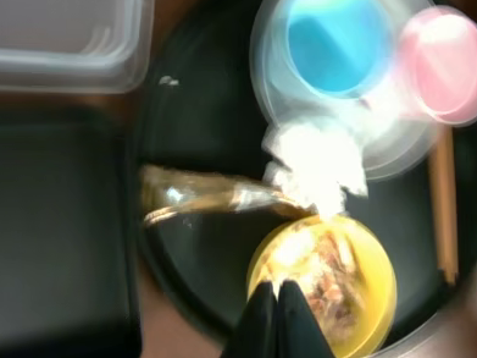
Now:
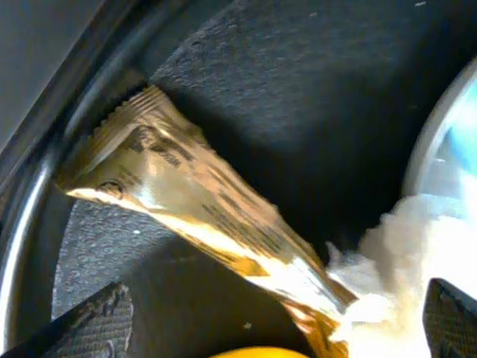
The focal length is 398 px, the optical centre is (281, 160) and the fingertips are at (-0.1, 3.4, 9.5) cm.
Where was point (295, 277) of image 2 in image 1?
[245, 189]
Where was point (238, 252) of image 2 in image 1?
[220, 200]
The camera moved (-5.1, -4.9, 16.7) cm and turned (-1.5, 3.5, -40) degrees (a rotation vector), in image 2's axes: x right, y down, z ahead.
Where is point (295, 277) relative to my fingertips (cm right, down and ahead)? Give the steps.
Same point in image 1: (245, 189)
Lens distortion: small
With the camera's turn undone = (245, 189) rotated by (1.5, -3.5, 40) degrees = (215, 141)
Parallax in y = 141 − 277 = -136 px
Pixels from centre = 141 − 160 = -19 px
Depth = (focal length × move down − pixels from centre × move ahead) / parallax = (398 × (-4.9) − (-19) × 16.7) / (-136) = (-1950.2 − (-317.3)) / (-136) = -1632.9 / (-136) = 12.0 cm
Right of the camera = (x − centre x) × depth / focal length = (295 − 281) × 12.0 / 398 = 0.4 cm
Down from the camera = (y − centre y) × depth / focal length = (277 − 160) × 12.0 / 398 = 3.5 cm
From the fingertips = (right, down, depth) − fingertips = (0.4, 3.5, 12.0) − (-0.1, 3.4, 9.5) = (0.5, 0.1, 2.5) cm
Between the fingers? no
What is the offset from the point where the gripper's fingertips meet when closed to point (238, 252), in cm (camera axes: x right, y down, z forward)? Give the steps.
Same point in image 1: (220, 200)
Lens distortion: small
With the camera's turn undone = (220, 200) rotated by (1.5, -3.5, 40) degrees = (189, 133)
Parallax in y = 133 − 252 = -119 px
Pixels from centre = 133 − 160 = -27 px
Depth = (focal length × move down − pixels from centre × move ahead) / parallax = (398 × (-4.9) − (-27) × 16.7) / (-119) = (-1950.2 − (-450.9)) / (-119) = -1499.3 / (-119) = 12.6 cm
Right of the camera = (x − centre x) × depth / focal length = (238 − 281) × 12.6 / 398 = -1.4 cm
Down from the camera = (y − centre y) × depth / focal length = (252 − 160) × 12.6 / 398 = 2.9 cm
From the fingertips = (right, down, depth) − fingertips = (-1.4, 2.9, 12.6) − (-0.1, 3.4, 9.5) = (-1.3, -0.5, 3.1) cm
Between the fingers? no
